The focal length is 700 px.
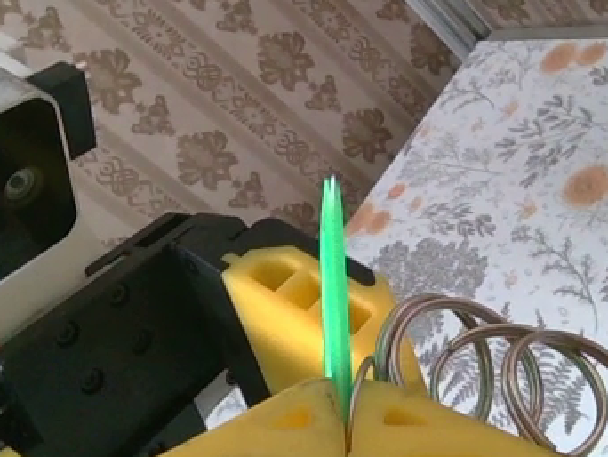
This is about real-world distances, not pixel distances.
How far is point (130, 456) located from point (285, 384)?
4.4 cm

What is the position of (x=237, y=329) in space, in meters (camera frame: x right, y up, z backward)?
(-0.018, -0.027, -0.192)

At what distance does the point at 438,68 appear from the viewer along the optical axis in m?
0.849

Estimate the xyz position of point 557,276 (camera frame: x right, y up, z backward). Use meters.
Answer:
(0.186, -0.035, -0.507)

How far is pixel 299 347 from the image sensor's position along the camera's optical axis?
0.569ft

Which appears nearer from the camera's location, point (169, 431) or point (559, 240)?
point (169, 431)

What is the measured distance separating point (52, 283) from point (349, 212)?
2.223ft

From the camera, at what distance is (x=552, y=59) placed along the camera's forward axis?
0.661 m

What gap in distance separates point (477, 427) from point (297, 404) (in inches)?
0.84

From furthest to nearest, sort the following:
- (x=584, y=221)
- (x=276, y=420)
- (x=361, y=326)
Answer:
(x=584, y=221)
(x=361, y=326)
(x=276, y=420)

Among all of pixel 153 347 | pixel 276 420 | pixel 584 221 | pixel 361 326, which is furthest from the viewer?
pixel 584 221

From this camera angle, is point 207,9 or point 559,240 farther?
point 207,9

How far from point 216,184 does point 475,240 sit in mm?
307

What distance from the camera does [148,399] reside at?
0.636 ft

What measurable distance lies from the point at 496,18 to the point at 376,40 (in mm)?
148

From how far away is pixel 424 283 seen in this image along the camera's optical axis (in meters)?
0.616

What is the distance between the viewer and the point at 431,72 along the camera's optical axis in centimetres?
84.6

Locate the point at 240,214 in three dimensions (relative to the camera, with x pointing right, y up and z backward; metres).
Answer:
(-0.071, 0.017, -0.792)

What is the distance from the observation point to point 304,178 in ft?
2.668

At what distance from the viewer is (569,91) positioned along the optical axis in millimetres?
613

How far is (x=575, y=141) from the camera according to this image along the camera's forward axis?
22.55 inches

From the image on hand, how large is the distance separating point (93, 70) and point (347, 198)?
326 mm

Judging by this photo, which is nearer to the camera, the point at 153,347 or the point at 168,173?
the point at 153,347
